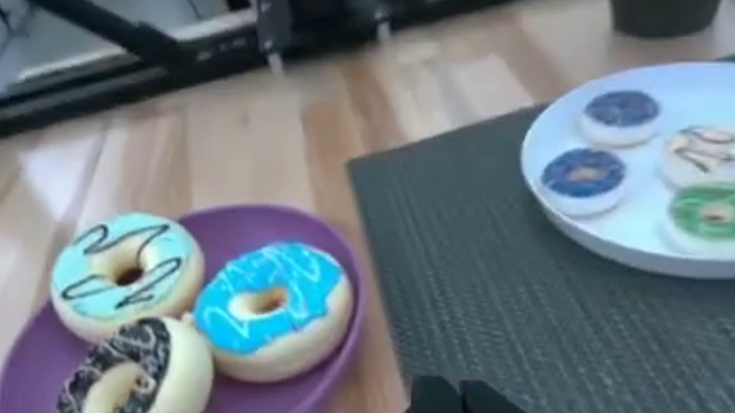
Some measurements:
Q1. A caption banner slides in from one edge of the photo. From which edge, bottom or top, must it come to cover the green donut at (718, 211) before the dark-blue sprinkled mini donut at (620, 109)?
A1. bottom

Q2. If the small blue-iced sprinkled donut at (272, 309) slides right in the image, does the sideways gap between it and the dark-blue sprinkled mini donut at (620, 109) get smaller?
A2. yes

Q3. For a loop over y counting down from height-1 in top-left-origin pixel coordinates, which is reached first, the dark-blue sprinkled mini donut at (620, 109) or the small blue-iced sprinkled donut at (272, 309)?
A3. the small blue-iced sprinkled donut

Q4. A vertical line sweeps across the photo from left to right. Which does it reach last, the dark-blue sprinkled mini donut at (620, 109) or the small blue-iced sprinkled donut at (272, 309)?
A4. the dark-blue sprinkled mini donut

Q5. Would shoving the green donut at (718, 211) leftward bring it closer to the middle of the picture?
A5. yes

